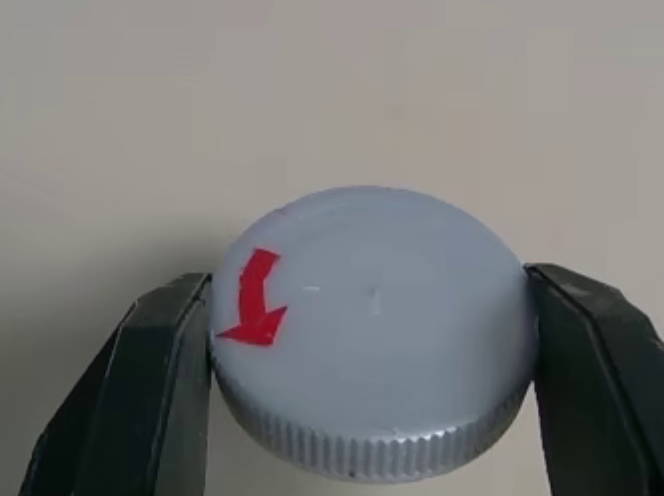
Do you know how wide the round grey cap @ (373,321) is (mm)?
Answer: 47 mm
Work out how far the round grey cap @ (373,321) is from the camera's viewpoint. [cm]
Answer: 11.3 cm
